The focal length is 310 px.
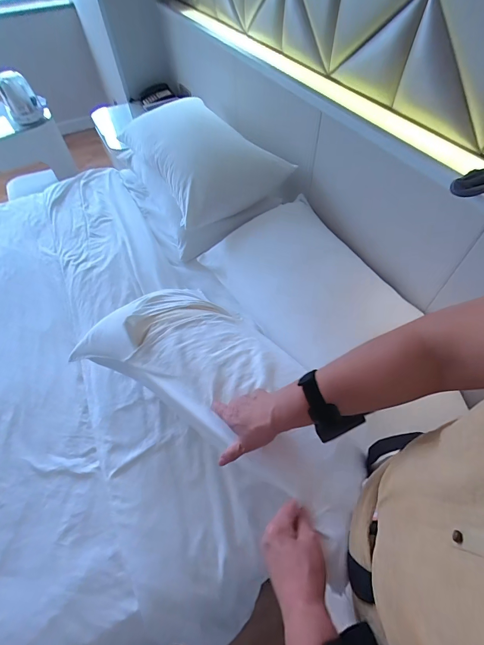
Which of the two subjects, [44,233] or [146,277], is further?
[44,233]

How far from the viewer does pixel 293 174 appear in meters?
1.230

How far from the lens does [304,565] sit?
13.72 inches

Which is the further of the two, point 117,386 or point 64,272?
point 64,272

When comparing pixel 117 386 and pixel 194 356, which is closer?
pixel 194 356

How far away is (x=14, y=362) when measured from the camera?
3.300ft

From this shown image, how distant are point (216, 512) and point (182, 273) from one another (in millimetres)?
834

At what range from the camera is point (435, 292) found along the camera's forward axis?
846 mm

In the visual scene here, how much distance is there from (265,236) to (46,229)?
99.9cm

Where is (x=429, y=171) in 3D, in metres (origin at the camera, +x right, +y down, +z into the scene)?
(0.436, -0.352, 0.724)

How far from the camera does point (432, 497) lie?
261mm

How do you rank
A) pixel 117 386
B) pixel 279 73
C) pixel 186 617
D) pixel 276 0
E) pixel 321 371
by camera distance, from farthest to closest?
pixel 276 0
pixel 279 73
pixel 117 386
pixel 186 617
pixel 321 371

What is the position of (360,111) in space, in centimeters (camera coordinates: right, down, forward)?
(38.2, -68.0, 100.2)

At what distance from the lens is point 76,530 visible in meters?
0.731

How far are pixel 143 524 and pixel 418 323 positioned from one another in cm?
71.1

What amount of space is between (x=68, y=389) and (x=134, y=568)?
52.7 cm

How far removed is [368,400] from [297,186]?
43.16 inches

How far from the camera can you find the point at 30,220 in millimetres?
1458

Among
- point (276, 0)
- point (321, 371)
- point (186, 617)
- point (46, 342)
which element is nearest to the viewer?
point (321, 371)

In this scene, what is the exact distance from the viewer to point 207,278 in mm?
1206

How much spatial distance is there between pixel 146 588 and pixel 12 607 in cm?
29.2

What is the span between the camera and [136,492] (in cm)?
75.1

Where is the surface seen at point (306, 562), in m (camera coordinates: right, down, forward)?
(0.073, 0.271, 0.350)
